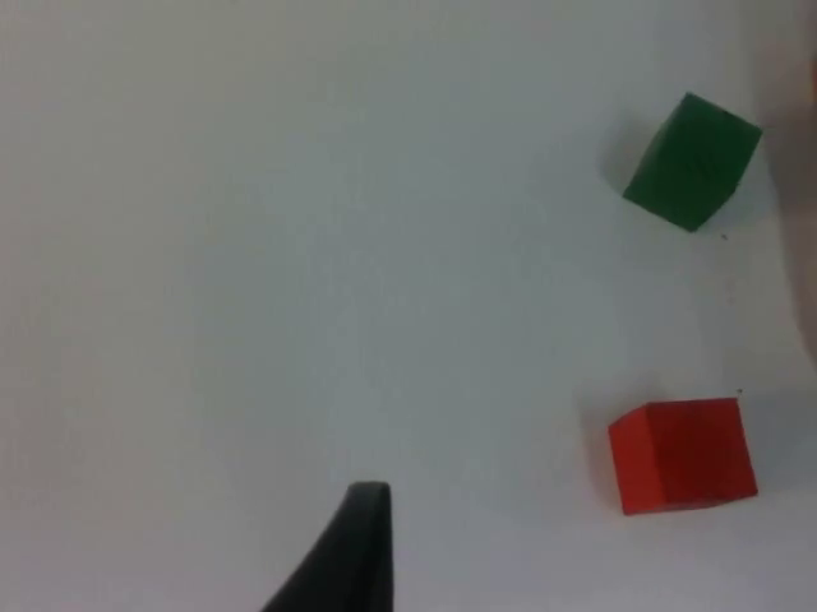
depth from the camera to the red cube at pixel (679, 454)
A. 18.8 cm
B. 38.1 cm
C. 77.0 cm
B. 38.1 cm
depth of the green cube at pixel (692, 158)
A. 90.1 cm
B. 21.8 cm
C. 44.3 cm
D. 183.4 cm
C. 44.3 cm
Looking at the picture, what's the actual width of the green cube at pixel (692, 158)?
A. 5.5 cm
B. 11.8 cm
A. 5.5 cm
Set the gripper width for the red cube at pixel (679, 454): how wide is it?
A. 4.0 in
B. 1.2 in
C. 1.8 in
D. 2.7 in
D. 2.7 in
